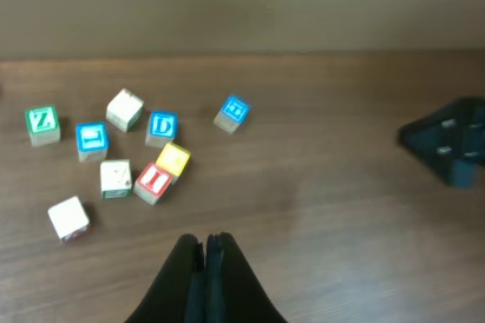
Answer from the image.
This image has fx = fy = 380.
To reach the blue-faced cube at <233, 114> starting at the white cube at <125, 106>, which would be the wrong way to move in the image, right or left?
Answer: left
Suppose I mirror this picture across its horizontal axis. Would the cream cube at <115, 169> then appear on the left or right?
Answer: left
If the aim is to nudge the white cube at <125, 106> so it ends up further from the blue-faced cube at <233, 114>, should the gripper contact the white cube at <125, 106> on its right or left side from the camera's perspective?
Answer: right
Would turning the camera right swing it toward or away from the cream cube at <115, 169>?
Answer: away from
